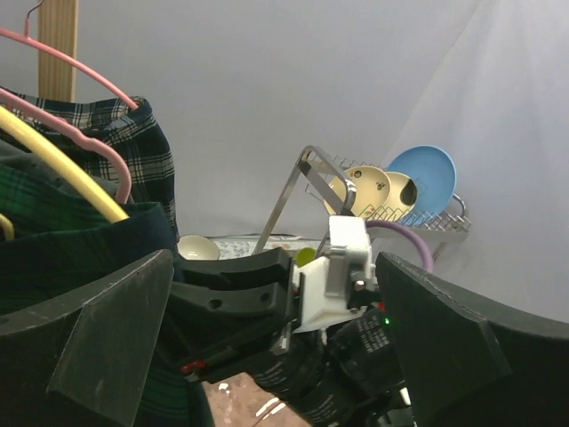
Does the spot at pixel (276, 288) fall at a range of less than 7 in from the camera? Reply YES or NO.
NO

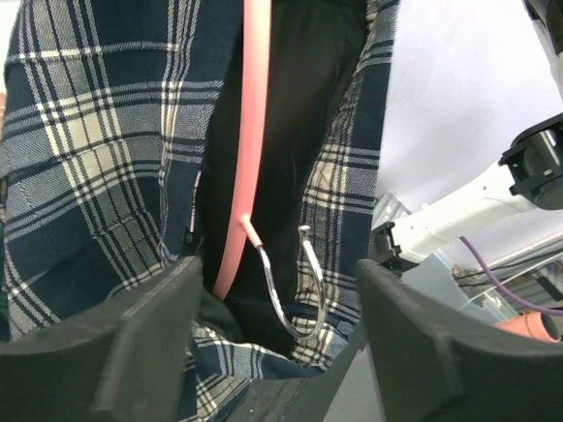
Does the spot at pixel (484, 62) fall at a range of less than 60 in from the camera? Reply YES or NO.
YES

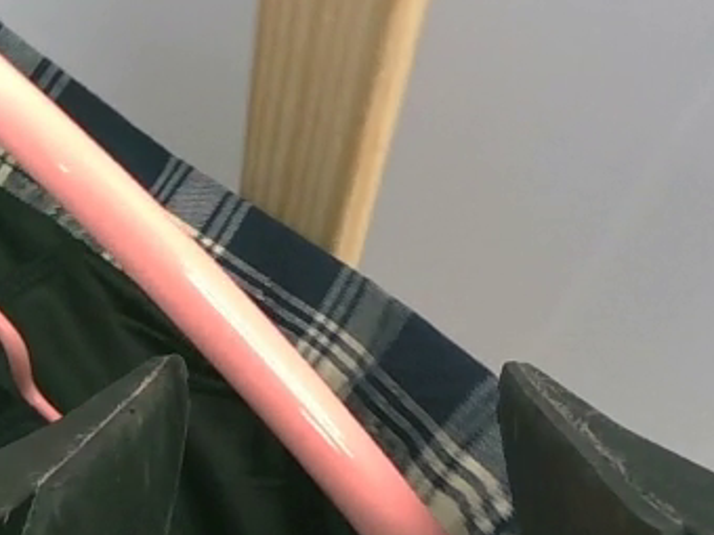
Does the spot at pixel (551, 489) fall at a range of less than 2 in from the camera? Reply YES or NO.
NO

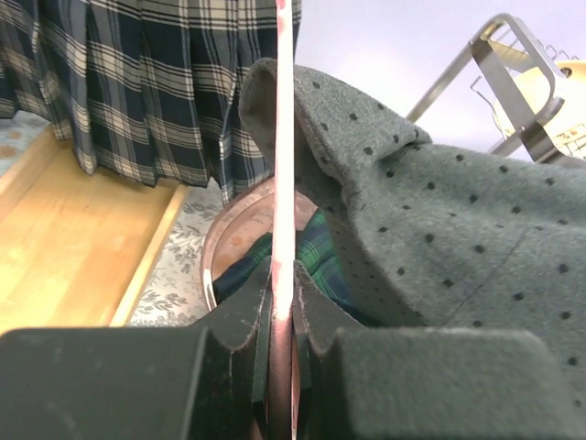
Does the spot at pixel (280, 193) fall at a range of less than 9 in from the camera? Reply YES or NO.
YES

